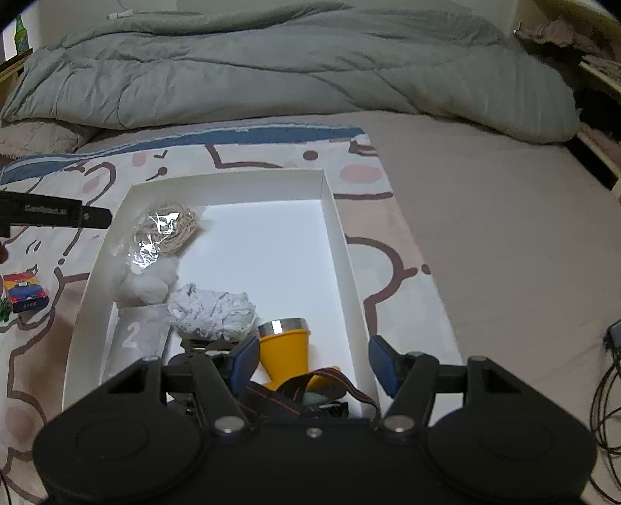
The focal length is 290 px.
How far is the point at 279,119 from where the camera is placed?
1.879 feet

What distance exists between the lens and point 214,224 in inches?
14.00

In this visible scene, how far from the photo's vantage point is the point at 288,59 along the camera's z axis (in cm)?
53.4

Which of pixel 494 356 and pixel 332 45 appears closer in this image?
pixel 494 356

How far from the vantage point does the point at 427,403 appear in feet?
0.209

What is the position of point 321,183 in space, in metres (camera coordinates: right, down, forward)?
(0.006, -0.115, 0.372)

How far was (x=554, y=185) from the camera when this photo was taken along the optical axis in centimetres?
52.5

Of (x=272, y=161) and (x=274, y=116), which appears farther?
(x=274, y=116)

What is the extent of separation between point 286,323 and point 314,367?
67mm

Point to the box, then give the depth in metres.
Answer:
(337,234), 0.315 metres

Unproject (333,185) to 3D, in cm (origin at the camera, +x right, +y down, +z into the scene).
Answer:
(2.5, -12.2, 40.9)

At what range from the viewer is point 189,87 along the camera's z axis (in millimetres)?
515

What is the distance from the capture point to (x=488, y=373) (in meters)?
0.076

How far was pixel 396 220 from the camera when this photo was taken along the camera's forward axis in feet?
1.163

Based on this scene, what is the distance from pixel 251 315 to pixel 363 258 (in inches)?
5.77

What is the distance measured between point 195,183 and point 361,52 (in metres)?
0.516

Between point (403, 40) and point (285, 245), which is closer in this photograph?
point (285, 245)

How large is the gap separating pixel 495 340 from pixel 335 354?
19.7 centimetres
